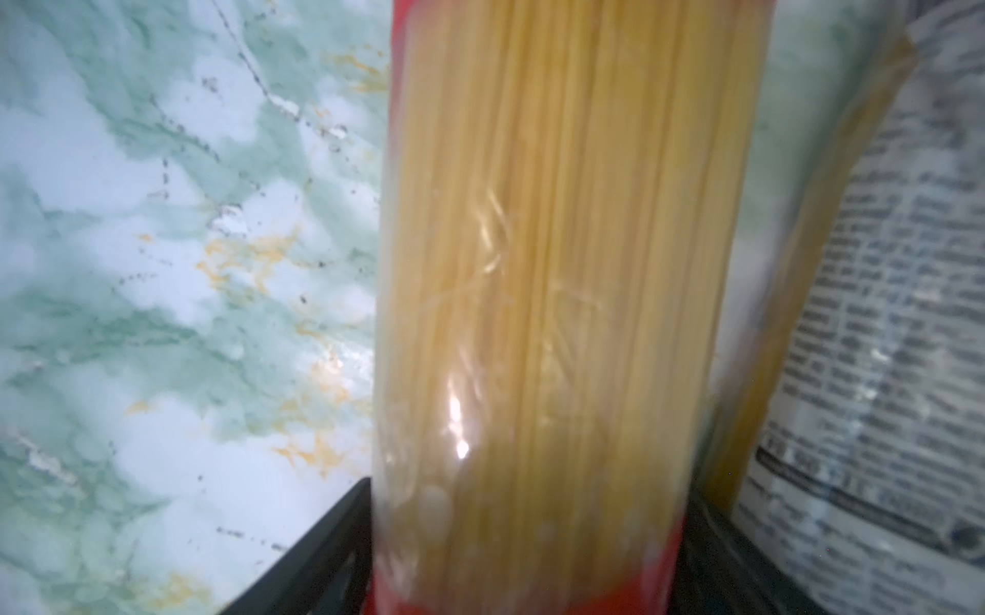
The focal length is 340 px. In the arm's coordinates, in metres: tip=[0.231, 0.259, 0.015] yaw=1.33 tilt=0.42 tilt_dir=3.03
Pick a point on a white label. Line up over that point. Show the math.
White label: pixel (860, 505)
Spot straight below the gripper: (514, 482)
Gap right in the picture ~ 0.068 m
Gap up in the picture ~ 0.015 m, after correcting for the viewing angle (in raw pixels, the point is below the landing spot)
Picture right, in the arm's axes = (cos(yaw), sin(yaw)) = (cos(1.33), sin(1.33)) = (0.238, 0.971)
Picture up, in the arm's axes = (-sin(yaw), cos(yaw)) = (-0.971, 0.238)
Move = gap right * picture right + gap up * picture up = 0.068 * (0.238, 0.971) + 0.015 * (-0.971, 0.238) = (0.002, 0.070) m
Goal = tip + move = (0.231, 0.259) + (0.002, 0.070) = (0.233, 0.329) m
Distance to move = sqrt(0.002**2 + 0.070**2) = 0.070 m
Lined up before the move (within 0.02 m)? 0.070 >= 0.02, so no
